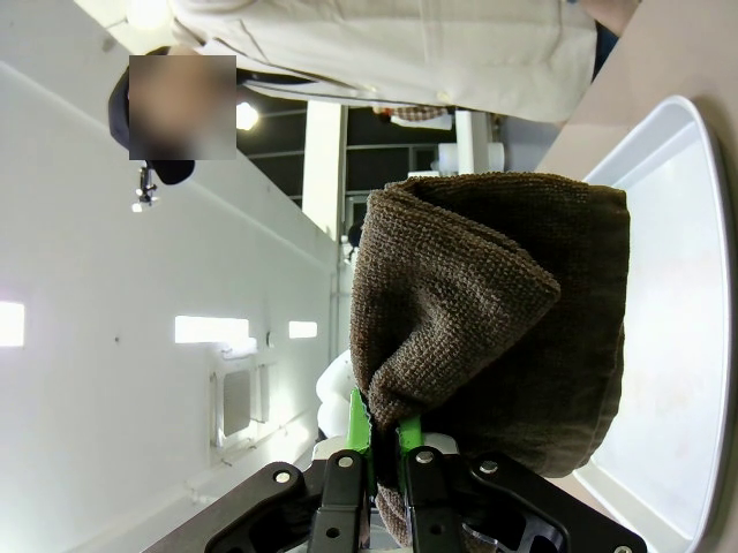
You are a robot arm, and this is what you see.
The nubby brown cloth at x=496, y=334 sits 106 mm from the camera.
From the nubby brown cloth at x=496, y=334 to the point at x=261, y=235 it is 3679 mm.
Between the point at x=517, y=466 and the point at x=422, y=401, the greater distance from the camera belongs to the point at x=422, y=401.
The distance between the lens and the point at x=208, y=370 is 2765 mm.
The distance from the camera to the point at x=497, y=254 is 101 mm.
